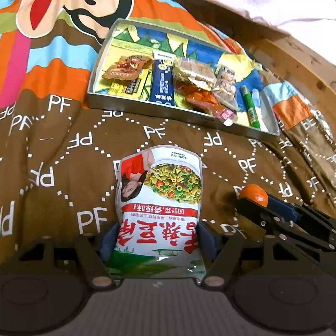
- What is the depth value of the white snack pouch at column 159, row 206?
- Approx. 6 in
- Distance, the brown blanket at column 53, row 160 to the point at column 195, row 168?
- Approx. 6 in
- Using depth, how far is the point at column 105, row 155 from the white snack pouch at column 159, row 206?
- Approx. 4 in
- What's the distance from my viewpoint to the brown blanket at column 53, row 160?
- Approx. 7 in
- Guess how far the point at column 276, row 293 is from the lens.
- Approx. 2 in
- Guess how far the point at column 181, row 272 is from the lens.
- Approx. 5 in
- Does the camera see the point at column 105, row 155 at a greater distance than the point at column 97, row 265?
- Yes
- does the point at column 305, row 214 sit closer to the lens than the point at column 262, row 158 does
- Yes
